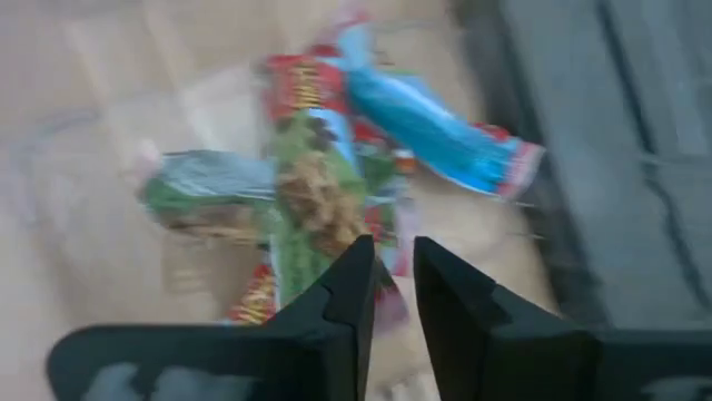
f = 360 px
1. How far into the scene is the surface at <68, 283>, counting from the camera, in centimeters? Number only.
15.8
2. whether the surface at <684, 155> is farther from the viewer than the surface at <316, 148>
Yes.
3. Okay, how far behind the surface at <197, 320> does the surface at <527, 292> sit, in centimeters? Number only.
5.0
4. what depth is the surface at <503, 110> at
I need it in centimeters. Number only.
21.4
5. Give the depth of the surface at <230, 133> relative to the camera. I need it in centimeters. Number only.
17.7
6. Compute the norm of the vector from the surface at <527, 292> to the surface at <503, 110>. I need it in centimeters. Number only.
11.1
